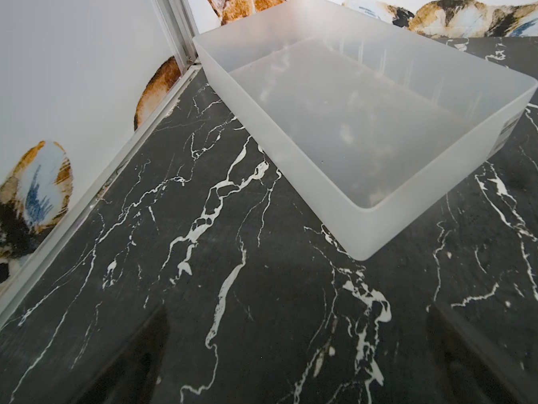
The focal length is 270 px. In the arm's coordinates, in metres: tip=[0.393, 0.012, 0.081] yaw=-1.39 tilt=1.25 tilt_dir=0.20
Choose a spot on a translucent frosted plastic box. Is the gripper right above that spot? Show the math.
Translucent frosted plastic box: pixel (377, 113)
Going straight down, the gripper lands at: (309, 361)
Error right in the picture ≈ 0.078 m
Error up in the picture ≈ 0.197 m
Picture right, in the arm's axes = (cos(yaw), sin(yaw)) = (cos(-1.39), sin(-1.39)) = (0.180, -0.984)
Picture up, in the arm's axes = (-sin(yaw), cos(yaw)) = (0.984, 0.180)
Move = error right × picture right + error up × picture up = 0.078 × (0.180, -0.984) + 0.197 × (0.984, 0.180) = (0.208, -0.041) m
New position = tip + move = (0.393, 0.012) + (0.208, -0.041) = (0.601, -0.029) m
Distance to move = √(0.208² + (-0.041)²) = 0.212 m
Lined up (within 0.02 m)? 0.212 ≥ 0.02, so no
